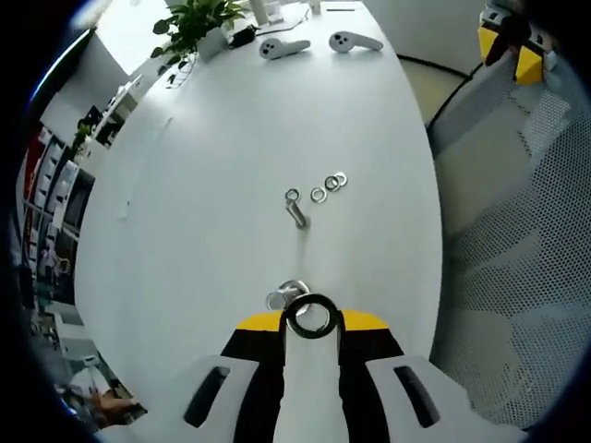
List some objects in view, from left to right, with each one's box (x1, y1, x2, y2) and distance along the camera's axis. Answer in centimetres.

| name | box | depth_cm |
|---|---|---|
| silver metal washer | [284, 188, 301, 202] | 23.8 |
| silver metal bolt | [285, 199, 308, 230] | 16.7 |
| silver metal washer | [310, 187, 328, 203] | 23.2 |
| silver metal washer | [324, 175, 341, 192] | 23.3 |

